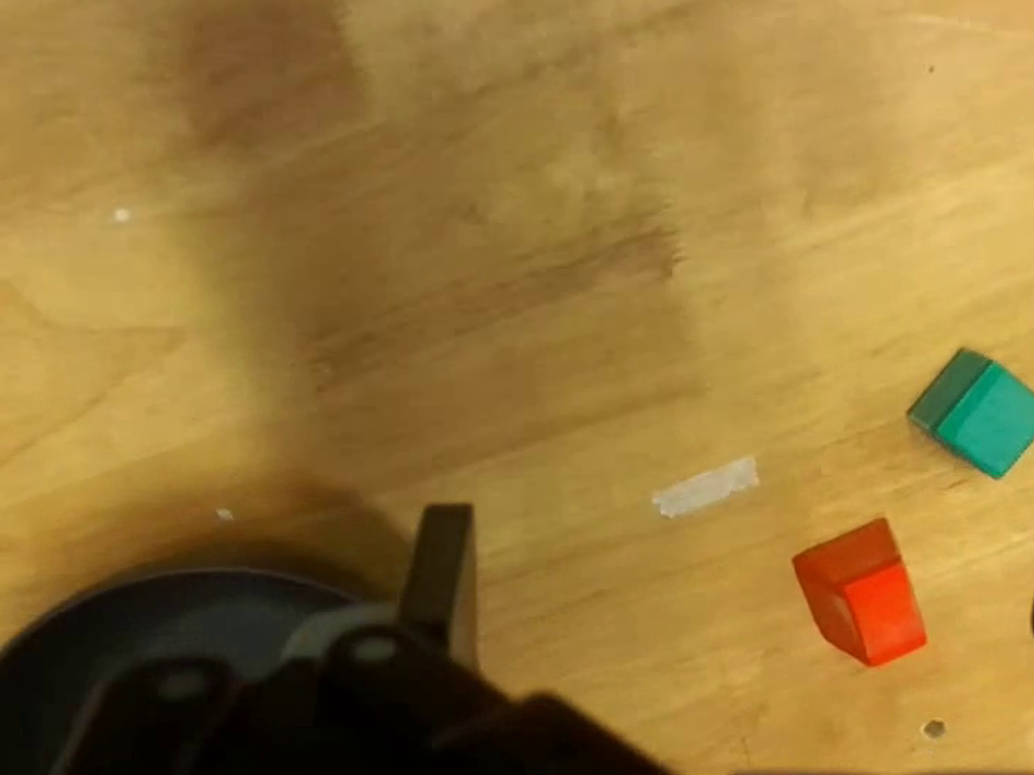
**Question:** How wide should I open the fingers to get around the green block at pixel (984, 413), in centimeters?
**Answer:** 4.3cm

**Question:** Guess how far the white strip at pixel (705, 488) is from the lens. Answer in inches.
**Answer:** 15.3in

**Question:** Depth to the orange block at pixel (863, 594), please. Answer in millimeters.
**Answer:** 383mm

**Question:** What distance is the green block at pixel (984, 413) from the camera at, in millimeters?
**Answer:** 382mm

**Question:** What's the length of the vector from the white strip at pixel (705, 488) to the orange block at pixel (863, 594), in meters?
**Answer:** 0.069m

